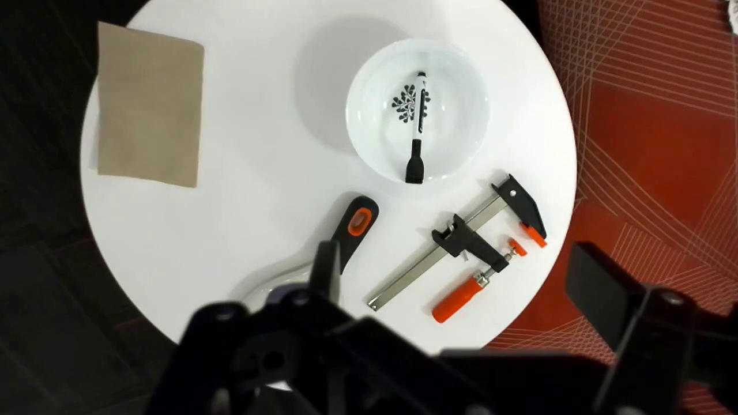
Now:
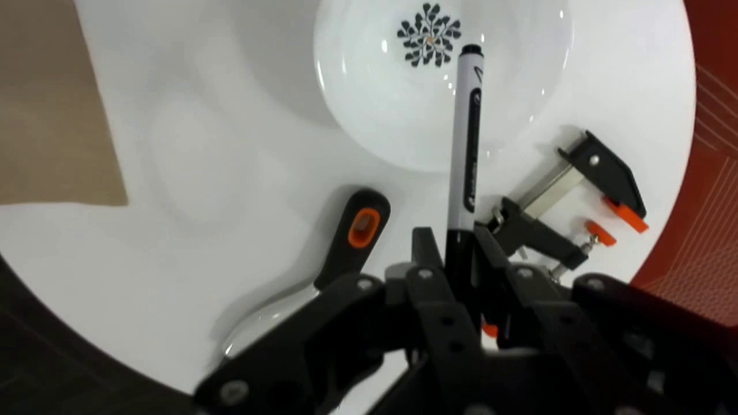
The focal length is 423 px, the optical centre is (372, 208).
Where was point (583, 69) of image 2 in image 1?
[507, 135]
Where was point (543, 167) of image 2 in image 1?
[482, 196]
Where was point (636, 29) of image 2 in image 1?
[538, 114]
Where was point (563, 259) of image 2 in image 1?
[492, 264]
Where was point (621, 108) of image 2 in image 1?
[530, 162]
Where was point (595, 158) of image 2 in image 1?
[513, 191]
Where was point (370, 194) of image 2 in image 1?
[367, 199]
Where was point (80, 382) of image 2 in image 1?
[34, 390]
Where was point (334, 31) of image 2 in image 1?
[358, 92]
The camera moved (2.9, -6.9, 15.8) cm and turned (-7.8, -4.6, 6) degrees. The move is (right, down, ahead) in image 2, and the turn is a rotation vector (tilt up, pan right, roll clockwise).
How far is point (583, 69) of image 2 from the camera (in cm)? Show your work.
Match in image 1: (507, 135)
Lens distortion: small
Corrected for the turn = (507, 135) rotated by (7.8, 4.6, -6) degrees = (539, 54)
Shift in x = 539 − 583 = -44 px
Pixels from centre = 539 − 372 = 167 px
Depth = (focal length × move right − pixels from centre × move ahead) ÷ shift = (423 × 2.9 − 167 × 15.8) ÷ (-44) = (1226.7 − 2638.6) ÷ (-44) = -1411.9 ÷ (-44) = 32.1 cm
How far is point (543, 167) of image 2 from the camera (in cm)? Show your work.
Match in image 1: (482, 196)
Lens distortion: small
Corrected for the turn = (482, 196) rotated by (7.8, 4.6, -6) degrees = (516, 123)
Shift in y = 123 − 167 = -44 px
Pixels from centre = 123 − 208 = -85 px
Depth = (focal length × move down − pixels from centre × move ahead) ÷ shift = (423 × (-6.9) − (-85) × 15.8) ÷ (-44) = (-2918.7 − (-1343)) ÷ (-44) = -1575.7 ÷ (-44) = 35.8 cm
